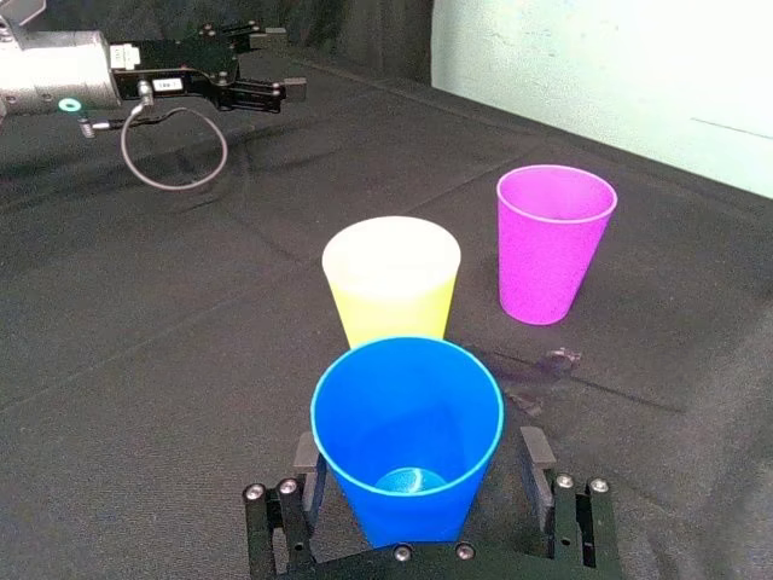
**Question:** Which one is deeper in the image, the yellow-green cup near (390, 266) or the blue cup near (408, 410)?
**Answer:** the yellow-green cup

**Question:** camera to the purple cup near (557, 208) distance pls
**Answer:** 292 millimeters

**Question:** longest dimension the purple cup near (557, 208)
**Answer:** 93 millimeters

